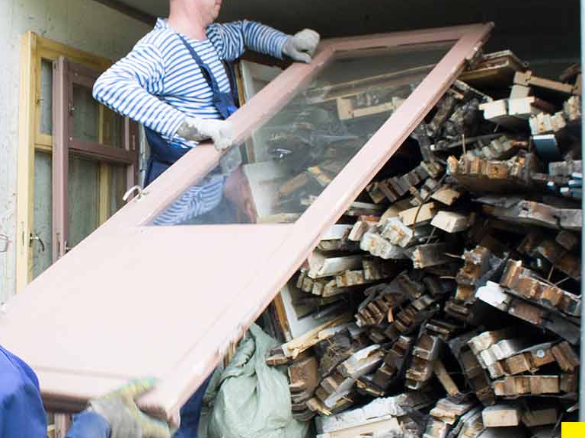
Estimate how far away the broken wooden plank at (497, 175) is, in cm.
377.3
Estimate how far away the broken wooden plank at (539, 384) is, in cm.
337.9
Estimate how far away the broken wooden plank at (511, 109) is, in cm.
391.0
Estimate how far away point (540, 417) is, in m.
3.449
